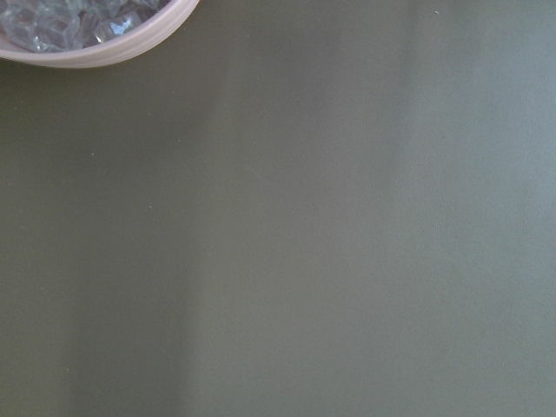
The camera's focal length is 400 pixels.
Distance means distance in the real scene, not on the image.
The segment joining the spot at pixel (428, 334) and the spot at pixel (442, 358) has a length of 2.3 centimetres.
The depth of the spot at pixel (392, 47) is 31.2 centimetres.
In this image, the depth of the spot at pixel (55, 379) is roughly 30.4 centimetres.
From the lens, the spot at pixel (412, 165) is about 31.5 centimetres away.
